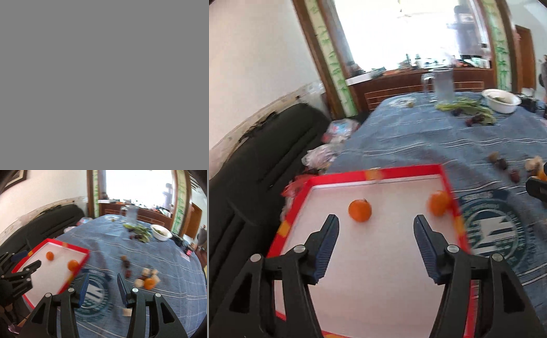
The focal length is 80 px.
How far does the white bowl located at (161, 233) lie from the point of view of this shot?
38.9 cm.
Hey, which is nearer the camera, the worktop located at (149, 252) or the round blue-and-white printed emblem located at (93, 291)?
The round blue-and-white printed emblem.
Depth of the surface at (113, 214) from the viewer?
117.6 cm.
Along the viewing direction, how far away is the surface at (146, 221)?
93.9 cm.
